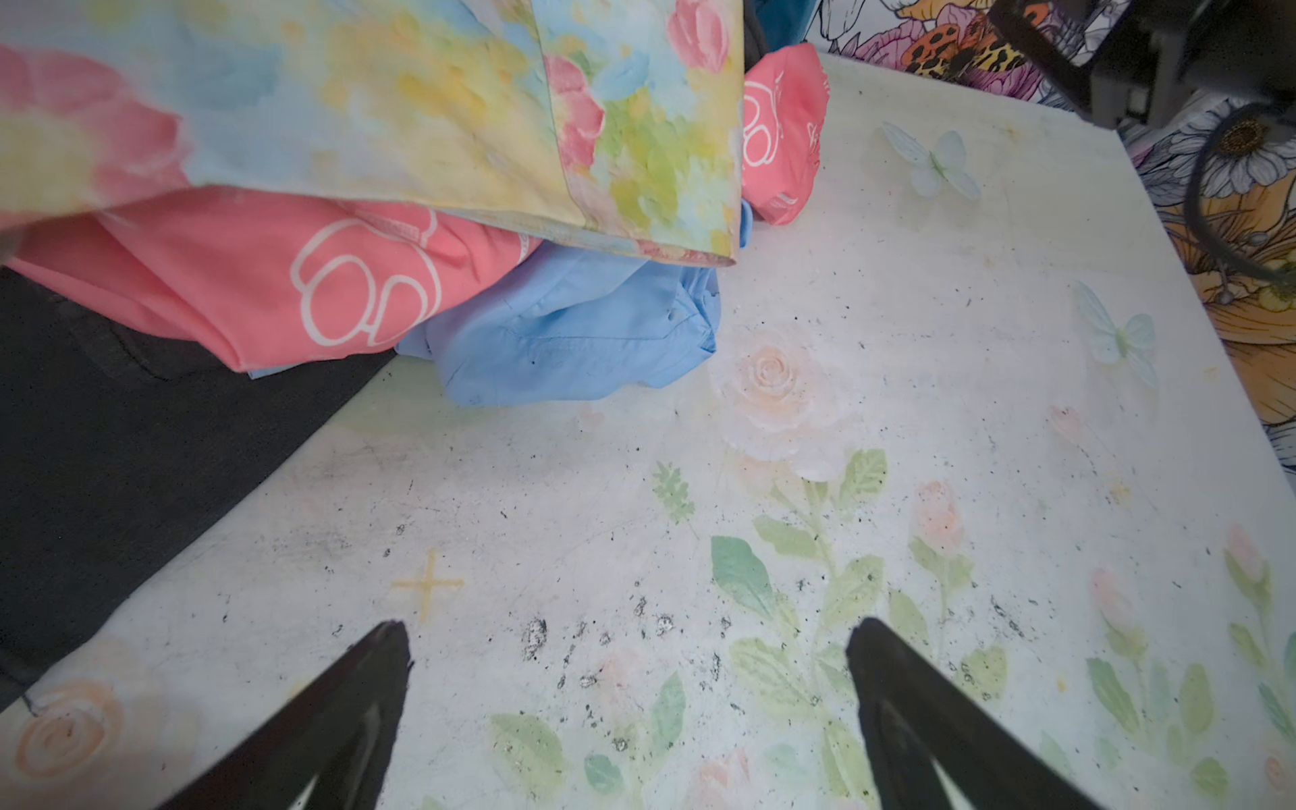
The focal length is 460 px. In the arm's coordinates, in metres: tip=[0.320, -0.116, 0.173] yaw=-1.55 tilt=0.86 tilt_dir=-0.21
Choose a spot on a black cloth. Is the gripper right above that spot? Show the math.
Black cloth: at (142, 437)
Going straight down, the gripper lands at: (552, 610)
Gap right in the image ≈ -0.195 m
Gap up in the image ≈ 0.073 m
Image right, in the arm's axes = (cos(yaw), sin(yaw)) = (cos(-1.55), sin(-1.55)) = (0.021, -1.000)
Image up, in the arm's axes = (-sin(yaw), cos(yaw)) = (1.000, 0.021)
Move = gap right × image right + gap up × image up = -0.195 × (0.021, -1.000) + 0.073 × (1.000, 0.021) = (0.069, 0.197) m
Target = tip + move = (0.320, -0.116) + (0.069, 0.197) = (0.389, 0.081) m
Distance to move = √(0.069² + 0.197²) = 0.209 m
Lined up (within 0.02 m)? 0.209 ≥ 0.02, so no
